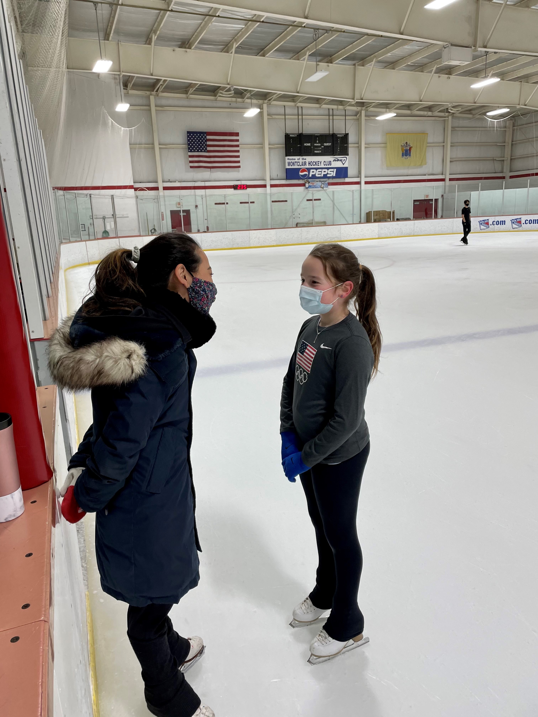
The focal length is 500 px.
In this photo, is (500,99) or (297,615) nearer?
(297,615)

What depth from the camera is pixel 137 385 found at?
3.46ft

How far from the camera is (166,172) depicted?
819 inches

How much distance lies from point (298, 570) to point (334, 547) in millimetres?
491

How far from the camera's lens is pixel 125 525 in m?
1.17

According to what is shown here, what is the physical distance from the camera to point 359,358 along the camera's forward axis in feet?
4.71

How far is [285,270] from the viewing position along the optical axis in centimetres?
1123

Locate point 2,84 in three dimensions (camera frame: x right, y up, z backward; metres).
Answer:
(-1.11, 1.14, -2.07)

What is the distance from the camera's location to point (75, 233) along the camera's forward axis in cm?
1396

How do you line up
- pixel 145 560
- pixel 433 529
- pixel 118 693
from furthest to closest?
pixel 433 529
pixel 118 693
pixel 145 560

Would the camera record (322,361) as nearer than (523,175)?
Yes

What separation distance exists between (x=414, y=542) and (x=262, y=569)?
0.65m

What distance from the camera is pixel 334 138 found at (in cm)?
2277

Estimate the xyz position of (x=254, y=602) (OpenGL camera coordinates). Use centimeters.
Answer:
(-5, -89, -182)

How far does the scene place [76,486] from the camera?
113cm

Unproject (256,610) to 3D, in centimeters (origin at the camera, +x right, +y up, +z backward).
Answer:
(-5, -90, -178)

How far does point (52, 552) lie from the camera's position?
927 millimetres

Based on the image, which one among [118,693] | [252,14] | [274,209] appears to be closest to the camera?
[118,693]

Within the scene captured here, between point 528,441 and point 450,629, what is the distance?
1.61m

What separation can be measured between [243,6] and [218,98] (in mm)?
12690

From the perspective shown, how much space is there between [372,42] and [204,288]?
60.9 feet

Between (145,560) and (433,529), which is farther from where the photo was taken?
(433,529)

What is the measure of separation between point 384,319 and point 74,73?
14846mm
